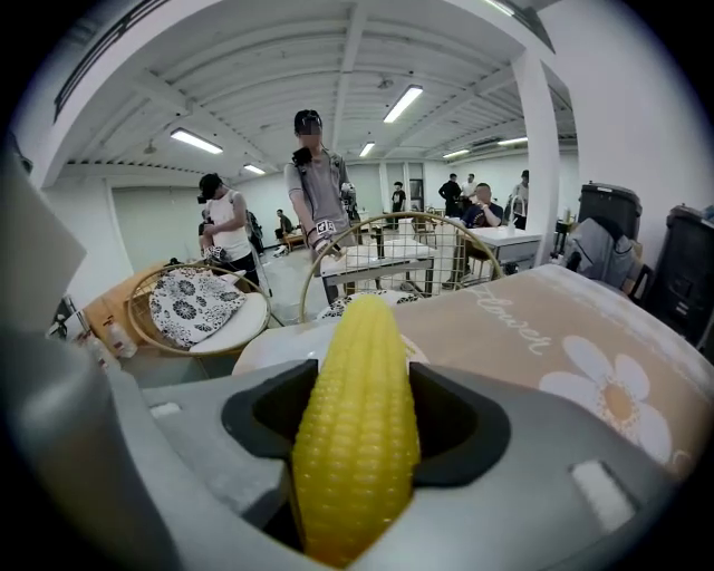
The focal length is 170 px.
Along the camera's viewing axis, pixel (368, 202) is 5350 mm out.
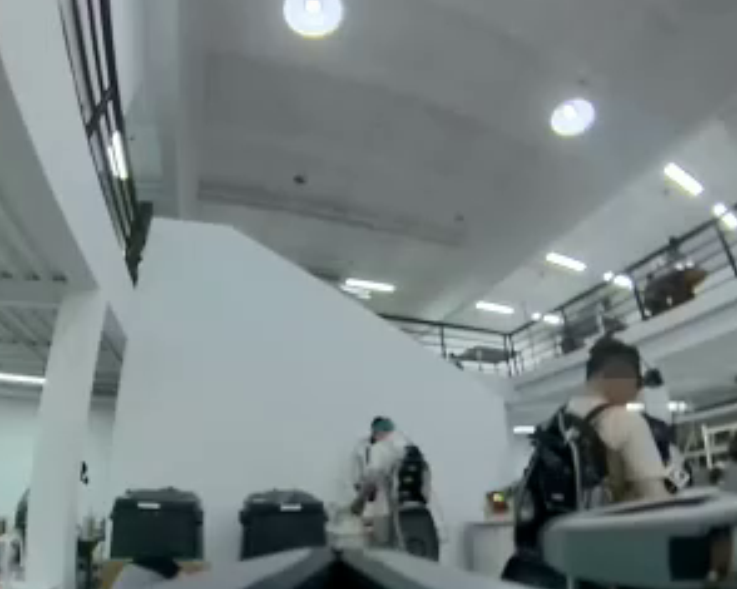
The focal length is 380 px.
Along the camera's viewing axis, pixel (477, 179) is 6362 mm out.
